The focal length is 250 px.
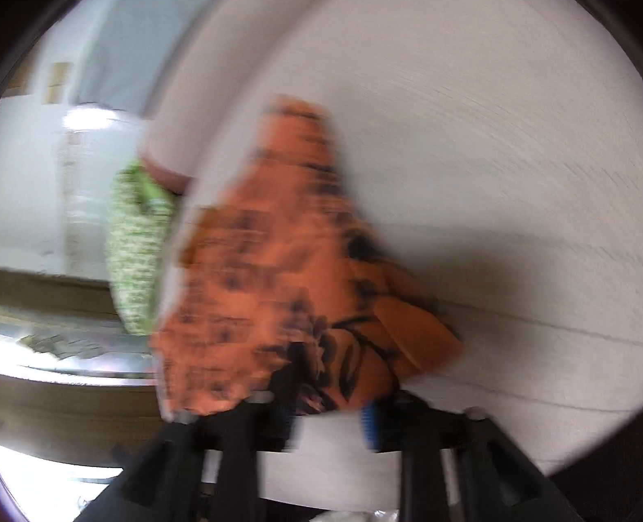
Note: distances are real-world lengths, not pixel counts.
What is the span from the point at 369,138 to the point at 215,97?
0.525m

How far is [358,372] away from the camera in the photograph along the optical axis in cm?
8.9

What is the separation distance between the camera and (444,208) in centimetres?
10.9

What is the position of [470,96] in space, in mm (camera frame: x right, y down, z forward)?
(82, -94, 100)

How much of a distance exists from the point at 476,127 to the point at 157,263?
30.92 inches

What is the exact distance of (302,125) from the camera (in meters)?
0.188

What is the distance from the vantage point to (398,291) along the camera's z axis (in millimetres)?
107

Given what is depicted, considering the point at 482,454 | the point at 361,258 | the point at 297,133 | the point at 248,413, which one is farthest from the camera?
the point at 297,133

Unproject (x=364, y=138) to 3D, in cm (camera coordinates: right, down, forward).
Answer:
(3.0, -8.6, 16.0)

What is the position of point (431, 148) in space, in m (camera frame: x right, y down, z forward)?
(0.059, -0.063, 0.119)

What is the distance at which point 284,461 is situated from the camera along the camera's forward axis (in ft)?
0.568

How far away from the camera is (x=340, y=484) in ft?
0.400

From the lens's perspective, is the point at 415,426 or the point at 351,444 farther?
the point at 351,444

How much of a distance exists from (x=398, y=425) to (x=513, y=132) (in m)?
0.136

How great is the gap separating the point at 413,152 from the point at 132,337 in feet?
4.665

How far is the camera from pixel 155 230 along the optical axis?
582mm

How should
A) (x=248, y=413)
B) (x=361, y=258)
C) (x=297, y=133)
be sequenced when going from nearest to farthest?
(x=248, y=413), (x=361, y=258), (x=297, y=133)

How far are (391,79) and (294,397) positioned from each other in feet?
0.684

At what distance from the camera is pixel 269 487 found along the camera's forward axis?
0.184 m

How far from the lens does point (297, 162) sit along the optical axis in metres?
0.179

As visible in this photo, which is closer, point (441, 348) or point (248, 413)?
point (248, 413)

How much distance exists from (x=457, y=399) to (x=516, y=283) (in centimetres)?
5.6

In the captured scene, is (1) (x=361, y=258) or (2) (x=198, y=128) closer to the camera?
(1) (x=361, y=258)
